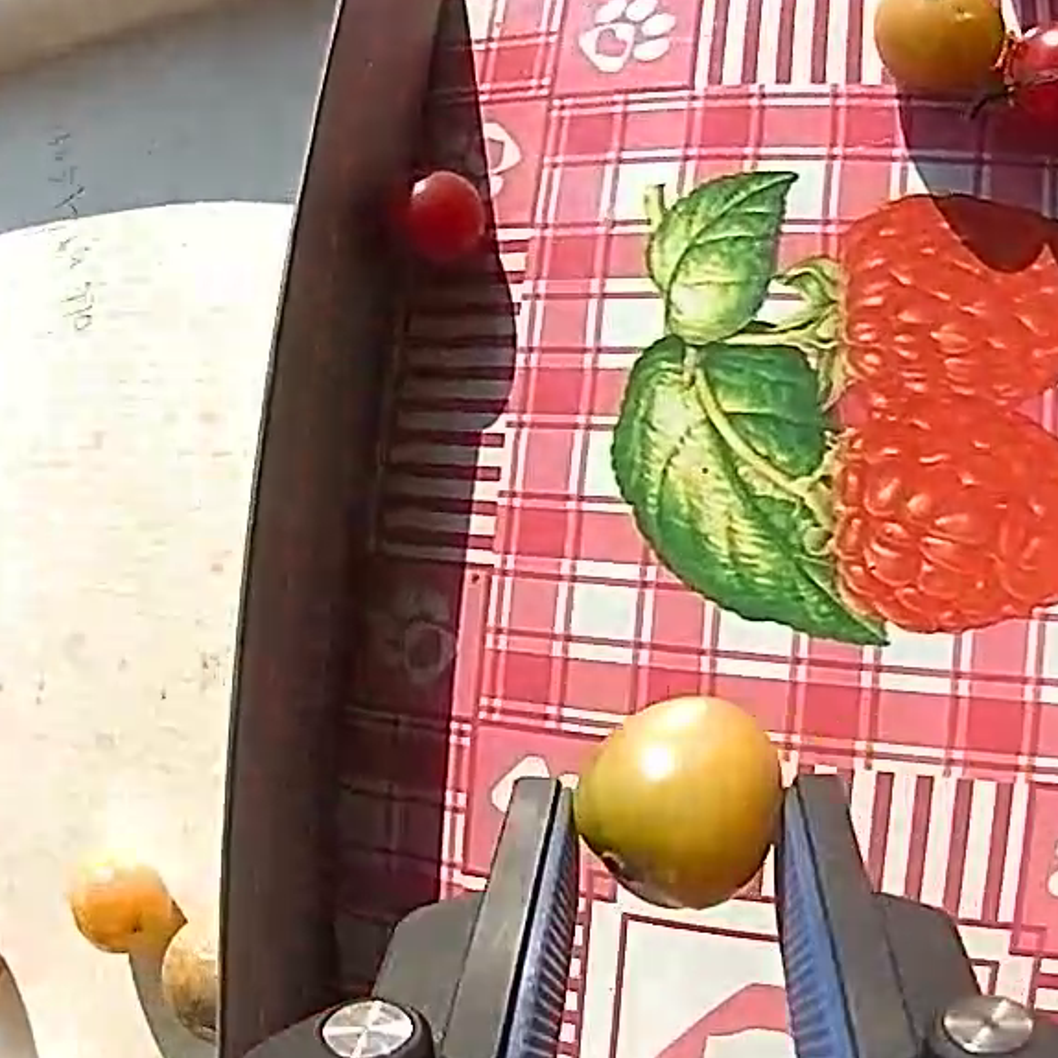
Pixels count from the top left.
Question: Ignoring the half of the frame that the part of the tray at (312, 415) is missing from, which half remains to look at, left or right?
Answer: Left.

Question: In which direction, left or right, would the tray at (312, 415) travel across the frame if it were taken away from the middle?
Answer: Left.

